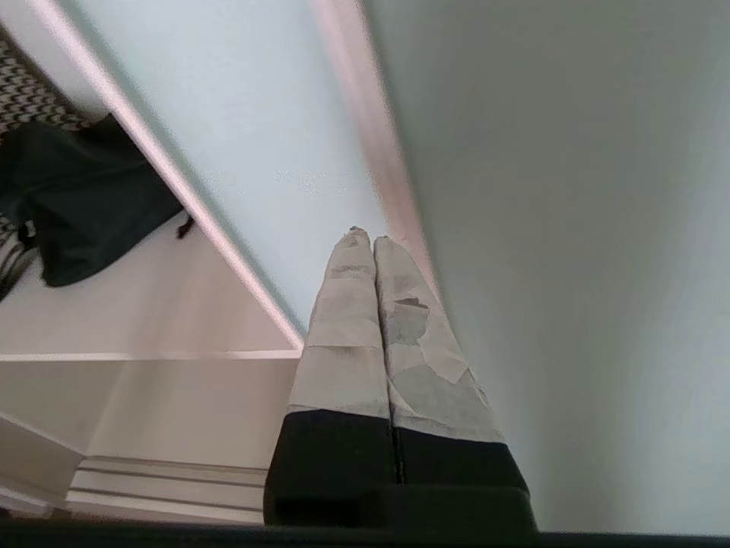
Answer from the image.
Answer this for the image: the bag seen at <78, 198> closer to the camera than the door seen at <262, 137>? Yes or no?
no
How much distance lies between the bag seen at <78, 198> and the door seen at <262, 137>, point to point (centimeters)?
Around 53.2 cm.
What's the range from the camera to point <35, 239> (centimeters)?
I'd say 64.2 cm.
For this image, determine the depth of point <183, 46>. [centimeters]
Looks like 17.9 cm.
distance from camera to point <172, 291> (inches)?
Estimated at 23.1 in.
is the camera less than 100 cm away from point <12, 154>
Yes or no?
yes
